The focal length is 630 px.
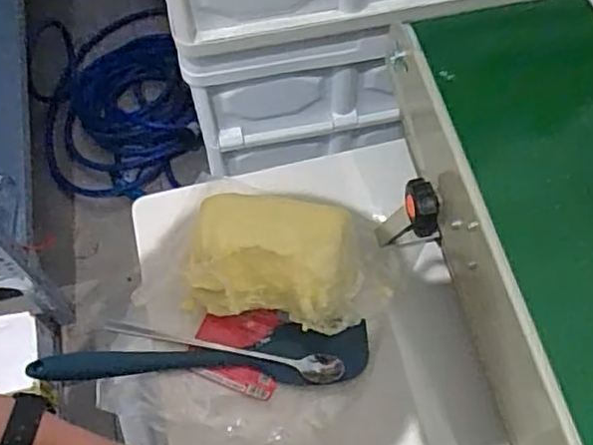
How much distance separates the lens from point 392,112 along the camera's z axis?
29.95 inches

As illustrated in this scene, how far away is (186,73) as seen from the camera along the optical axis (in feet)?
2.103

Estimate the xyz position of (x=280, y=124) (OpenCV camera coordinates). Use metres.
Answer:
(-0.020, -0.114, 0.752)

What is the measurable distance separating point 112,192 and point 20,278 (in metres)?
0.404

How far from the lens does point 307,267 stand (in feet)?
1.554

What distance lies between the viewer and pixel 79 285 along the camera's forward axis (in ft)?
4.559

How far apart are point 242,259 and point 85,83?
1.298 m

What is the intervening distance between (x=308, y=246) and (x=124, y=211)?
1.087 m

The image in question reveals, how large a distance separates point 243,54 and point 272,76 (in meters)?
0.056

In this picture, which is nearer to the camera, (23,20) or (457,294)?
(457,294)

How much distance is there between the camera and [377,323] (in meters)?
0.511

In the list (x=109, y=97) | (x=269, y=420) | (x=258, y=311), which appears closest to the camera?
(x=269, y=420)

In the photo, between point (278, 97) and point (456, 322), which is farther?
point (278, 97)

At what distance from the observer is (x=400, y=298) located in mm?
526

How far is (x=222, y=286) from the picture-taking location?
48.3 cm

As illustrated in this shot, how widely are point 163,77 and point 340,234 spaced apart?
123.1 cm

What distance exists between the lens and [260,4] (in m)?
0.583

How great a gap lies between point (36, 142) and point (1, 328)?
0.515m

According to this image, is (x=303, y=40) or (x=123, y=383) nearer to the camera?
(x=123, y=383)

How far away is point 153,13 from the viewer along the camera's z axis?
69.35 inches

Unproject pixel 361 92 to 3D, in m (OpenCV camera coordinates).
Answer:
(0.073, -0.147, 0.730)

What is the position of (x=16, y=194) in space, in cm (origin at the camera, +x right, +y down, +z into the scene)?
(-54.6, -5.2, 121.4)

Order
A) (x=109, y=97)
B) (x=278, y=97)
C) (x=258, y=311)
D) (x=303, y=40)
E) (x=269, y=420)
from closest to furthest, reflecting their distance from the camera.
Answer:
(x=269, y=420)
(x=258, y=311)
(x=303, y=40)
(x=278, y=97)
(x=109, y=97)
